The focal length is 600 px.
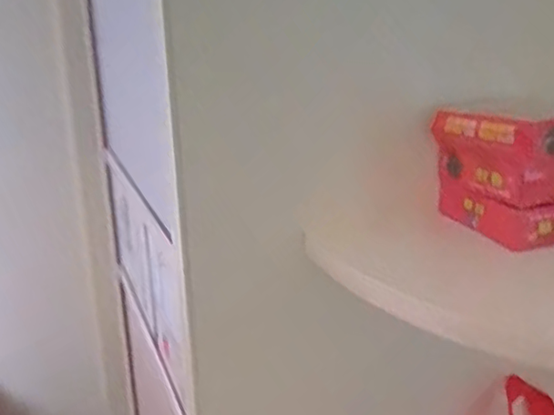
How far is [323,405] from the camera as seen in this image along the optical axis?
74.7cm

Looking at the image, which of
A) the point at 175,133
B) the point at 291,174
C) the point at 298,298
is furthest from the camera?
the point at 298,298

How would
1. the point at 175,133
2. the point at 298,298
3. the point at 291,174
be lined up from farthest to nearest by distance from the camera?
the point at 298,298 → the point at 291,174 → the point at 175,133

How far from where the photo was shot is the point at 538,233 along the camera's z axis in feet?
1.538

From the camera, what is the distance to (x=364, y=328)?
2.405 feet

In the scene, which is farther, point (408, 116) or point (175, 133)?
point (408, 116)

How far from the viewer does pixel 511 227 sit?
45.9cm

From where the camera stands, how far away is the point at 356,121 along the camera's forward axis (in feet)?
2.057

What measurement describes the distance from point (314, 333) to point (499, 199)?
1.071 ft

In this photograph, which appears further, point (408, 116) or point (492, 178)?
point (408, 116)

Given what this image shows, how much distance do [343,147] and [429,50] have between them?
0.143m

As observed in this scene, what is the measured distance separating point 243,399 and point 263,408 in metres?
0.028

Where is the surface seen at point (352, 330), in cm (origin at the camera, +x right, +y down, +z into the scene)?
(9.2, 15.0, 73.3)

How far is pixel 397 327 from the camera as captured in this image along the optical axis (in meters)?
0.734

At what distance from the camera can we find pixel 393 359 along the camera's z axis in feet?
2.434

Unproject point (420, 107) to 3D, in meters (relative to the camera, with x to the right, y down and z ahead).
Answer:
(0.157, -0.109, 0.657)

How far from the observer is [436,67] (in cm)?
65.4

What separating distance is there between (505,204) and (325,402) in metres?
0.391

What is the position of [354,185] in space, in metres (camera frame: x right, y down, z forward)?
(0.084, -0.024, 0.653)

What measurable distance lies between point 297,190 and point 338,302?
0.552ft

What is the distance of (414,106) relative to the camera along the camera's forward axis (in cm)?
65.4

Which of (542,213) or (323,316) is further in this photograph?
(323,316)

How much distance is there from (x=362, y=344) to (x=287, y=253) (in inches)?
6.49
